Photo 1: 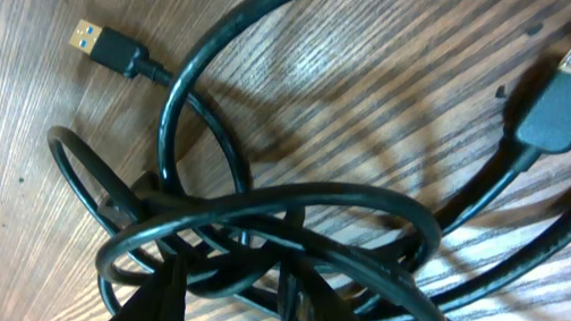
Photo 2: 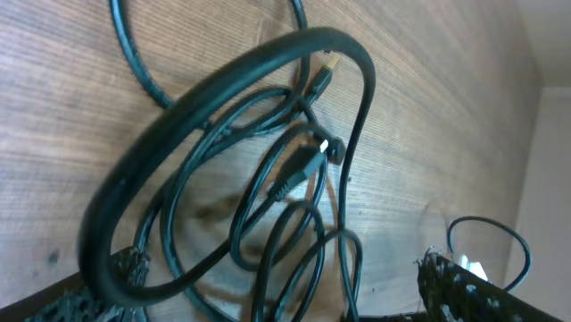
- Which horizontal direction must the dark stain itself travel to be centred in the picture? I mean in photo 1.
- Left
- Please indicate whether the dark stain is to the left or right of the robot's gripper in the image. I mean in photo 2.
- Left
